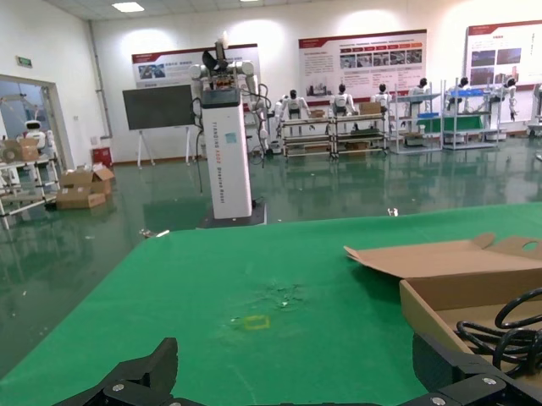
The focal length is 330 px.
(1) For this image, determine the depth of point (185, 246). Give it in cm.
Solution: ~81.1 cm.
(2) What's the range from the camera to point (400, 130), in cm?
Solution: ~601.0 cm.
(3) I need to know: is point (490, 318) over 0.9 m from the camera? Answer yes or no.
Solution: No.
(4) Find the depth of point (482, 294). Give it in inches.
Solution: ~19.3 in.
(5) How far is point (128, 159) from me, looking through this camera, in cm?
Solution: ~695.8 cm.
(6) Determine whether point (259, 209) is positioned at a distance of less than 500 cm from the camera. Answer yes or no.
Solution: Yes.
